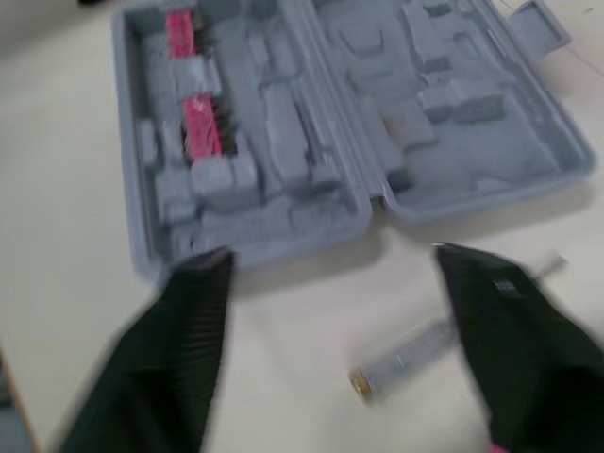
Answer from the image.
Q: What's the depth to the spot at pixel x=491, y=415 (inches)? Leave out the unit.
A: 2.9
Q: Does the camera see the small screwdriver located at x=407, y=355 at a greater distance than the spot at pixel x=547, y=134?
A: no
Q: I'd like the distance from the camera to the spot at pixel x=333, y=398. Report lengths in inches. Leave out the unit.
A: 6.5
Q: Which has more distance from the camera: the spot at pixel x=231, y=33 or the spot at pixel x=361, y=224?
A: spot at pixel x=231, y=33
